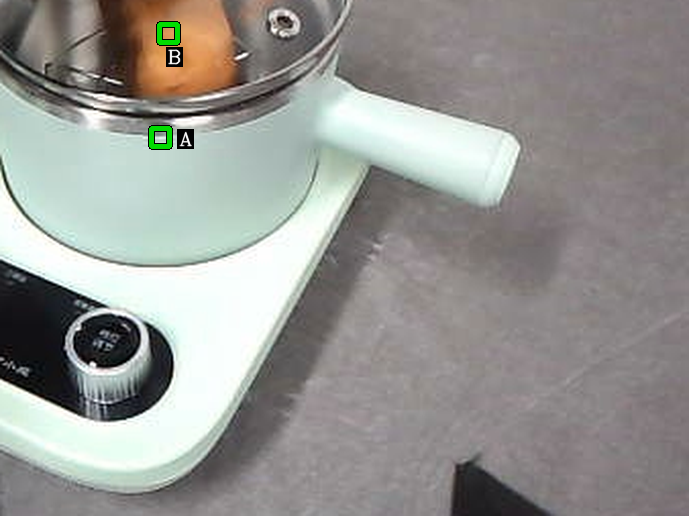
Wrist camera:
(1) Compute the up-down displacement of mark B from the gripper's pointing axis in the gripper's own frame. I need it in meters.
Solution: Go 0.029 m up.
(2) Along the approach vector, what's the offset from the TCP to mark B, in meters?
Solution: Approximately 0.281 m.
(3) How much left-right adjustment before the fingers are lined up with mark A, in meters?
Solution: 0.025 m left, roughly.
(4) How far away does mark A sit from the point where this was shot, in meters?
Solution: I'd say 0.343 m.
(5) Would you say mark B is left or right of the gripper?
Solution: For mark B, it's left.
